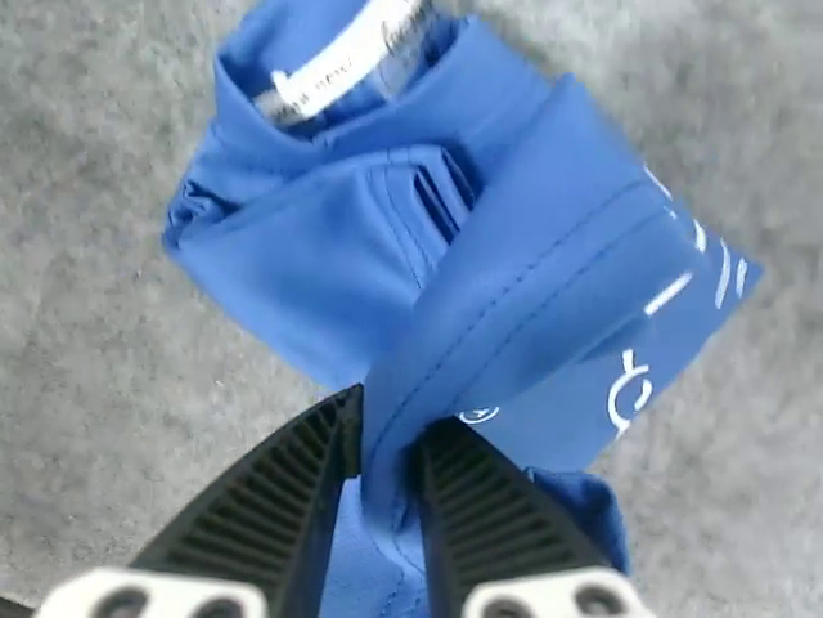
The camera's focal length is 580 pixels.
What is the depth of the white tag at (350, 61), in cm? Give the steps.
True size: about 1.4 cm
Opposite edges: (334, 40), (363, 79)
Apparent size = sqrt((363 - 334)^2 + (79 - 40)^2) = 49 px
Depth = focal length * true size / apparent size = 580 * 1.4 / 49 = 16.6 cm
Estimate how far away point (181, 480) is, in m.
0.248
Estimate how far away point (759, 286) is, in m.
0.211
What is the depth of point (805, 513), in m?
0.250
